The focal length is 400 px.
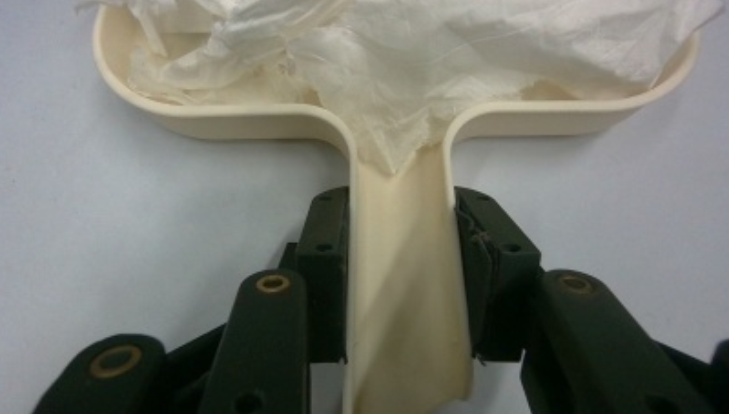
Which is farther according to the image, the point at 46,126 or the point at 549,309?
the point at 46,126

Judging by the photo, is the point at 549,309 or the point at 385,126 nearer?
the point at 549,309

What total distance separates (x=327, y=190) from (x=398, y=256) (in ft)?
0.077

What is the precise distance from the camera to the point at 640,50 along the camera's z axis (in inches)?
3.71

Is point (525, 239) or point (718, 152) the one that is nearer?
point (525, 239)

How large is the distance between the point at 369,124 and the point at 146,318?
82 mm

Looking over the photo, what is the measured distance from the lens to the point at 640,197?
122mm

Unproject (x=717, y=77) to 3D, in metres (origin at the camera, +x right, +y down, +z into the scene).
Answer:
(0.122, -0.045, 0.137)

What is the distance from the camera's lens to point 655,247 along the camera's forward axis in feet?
0.383

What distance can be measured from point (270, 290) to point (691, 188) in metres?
0.132

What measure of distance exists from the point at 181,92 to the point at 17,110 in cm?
7.2

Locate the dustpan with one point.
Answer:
(405, 263)

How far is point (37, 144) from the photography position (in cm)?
12.8

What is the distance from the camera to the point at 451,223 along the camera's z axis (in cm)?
9.0

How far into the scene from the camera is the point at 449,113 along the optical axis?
0.327 feet

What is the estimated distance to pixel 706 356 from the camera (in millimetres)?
107

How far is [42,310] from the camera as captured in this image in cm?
11.1

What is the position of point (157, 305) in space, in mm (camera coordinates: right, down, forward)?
(-59, 28, 112)
